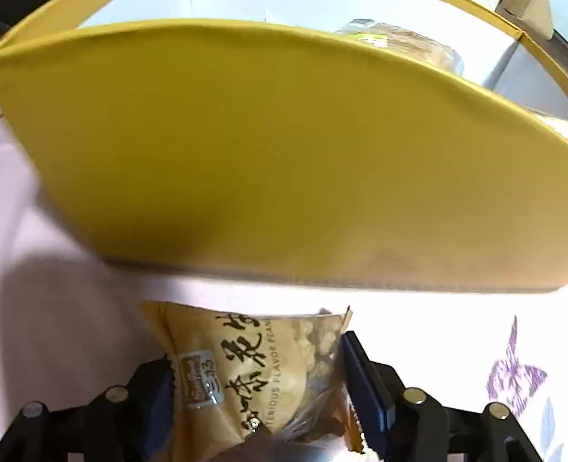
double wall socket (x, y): no double wall socket in view
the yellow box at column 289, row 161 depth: 2.7 inches
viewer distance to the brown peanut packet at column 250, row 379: 3.4 inches
